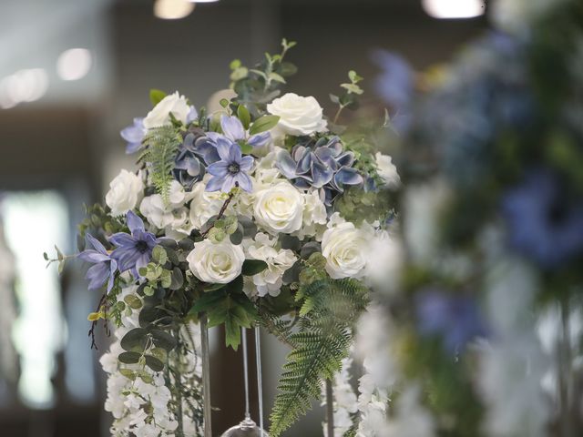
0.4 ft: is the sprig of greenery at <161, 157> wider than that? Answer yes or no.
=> no
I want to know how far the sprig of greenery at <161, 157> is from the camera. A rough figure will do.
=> It's 6 ft away.
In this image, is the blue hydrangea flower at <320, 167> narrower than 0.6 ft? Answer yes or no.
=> yes
